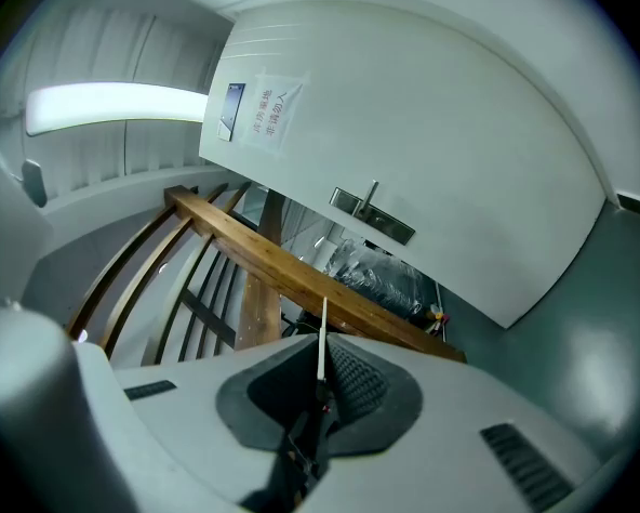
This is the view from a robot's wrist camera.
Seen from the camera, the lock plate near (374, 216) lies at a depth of sixty centimetres.
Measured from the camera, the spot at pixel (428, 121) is thirty-eight centimetres away.
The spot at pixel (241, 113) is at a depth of fifty-seven centimetres.
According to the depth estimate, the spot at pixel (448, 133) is thirty-seven centimetres from the camera.
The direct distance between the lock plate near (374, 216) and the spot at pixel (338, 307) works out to forty-four centimetres.
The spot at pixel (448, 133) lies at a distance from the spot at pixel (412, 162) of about sixteen centimetres.
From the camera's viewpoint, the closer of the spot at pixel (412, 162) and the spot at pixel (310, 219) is the spot at pixel (412, 162).
